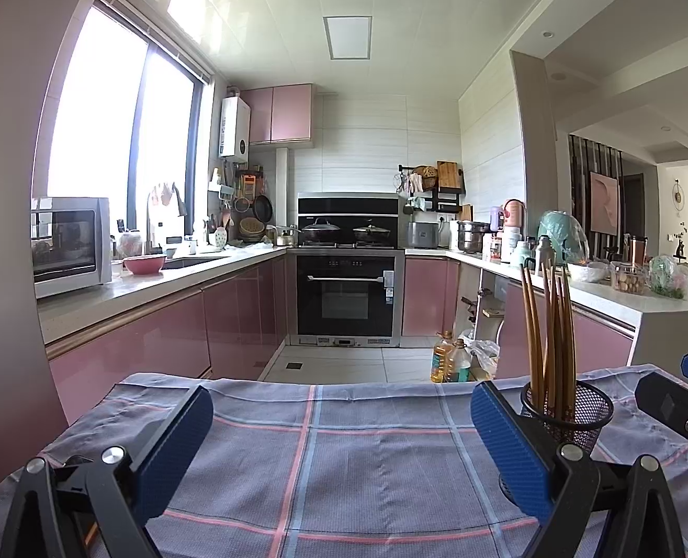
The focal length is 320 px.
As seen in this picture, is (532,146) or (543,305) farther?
(532,146)

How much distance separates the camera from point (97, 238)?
0.678 meters

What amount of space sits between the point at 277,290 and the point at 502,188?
1.776 metres

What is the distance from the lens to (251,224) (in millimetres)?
2769

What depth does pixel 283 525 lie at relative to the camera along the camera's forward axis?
0.193 m

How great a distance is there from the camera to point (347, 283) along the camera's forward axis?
246.6 cm

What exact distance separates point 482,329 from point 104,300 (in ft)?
5.873

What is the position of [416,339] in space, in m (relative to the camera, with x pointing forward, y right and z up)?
(2.507, 0.583, -0.484)

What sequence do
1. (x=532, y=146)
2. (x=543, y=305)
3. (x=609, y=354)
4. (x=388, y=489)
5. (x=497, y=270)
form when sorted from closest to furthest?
(x=388, y=489) < (x=609, y=354) < (x=543, y=305) < (x=497, y=270) < (x=532, y=146)

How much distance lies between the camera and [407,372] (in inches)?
81.98

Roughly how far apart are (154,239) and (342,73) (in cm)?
201.2

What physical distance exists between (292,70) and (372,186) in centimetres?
128.8

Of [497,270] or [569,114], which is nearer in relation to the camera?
[497,270]

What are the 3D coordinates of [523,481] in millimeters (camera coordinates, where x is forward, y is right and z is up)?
(65, 50, -55)

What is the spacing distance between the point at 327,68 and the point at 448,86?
3.547ft

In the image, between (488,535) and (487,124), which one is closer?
(488,535)

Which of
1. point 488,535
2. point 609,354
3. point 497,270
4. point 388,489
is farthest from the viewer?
point 497,270

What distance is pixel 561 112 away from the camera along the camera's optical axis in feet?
7.838

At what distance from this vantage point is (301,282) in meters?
2.472

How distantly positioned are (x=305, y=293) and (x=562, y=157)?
3.075 meters

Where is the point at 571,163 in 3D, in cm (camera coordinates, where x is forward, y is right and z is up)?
(275.5, 251.0, 131.5)

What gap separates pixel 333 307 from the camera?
2.507 meters

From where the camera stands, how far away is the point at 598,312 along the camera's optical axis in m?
0.693
